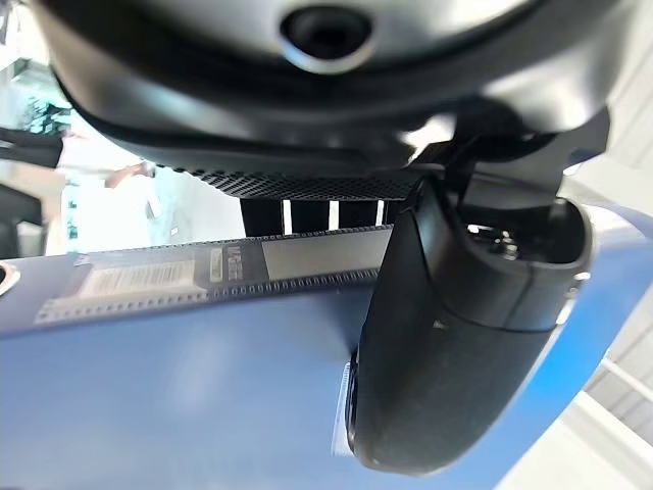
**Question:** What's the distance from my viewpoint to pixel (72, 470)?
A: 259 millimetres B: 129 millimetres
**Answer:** B

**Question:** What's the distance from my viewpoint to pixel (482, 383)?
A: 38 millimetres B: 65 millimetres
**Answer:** B

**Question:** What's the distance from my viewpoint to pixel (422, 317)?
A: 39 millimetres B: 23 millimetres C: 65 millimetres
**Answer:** C

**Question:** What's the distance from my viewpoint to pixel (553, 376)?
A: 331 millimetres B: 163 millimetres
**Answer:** B

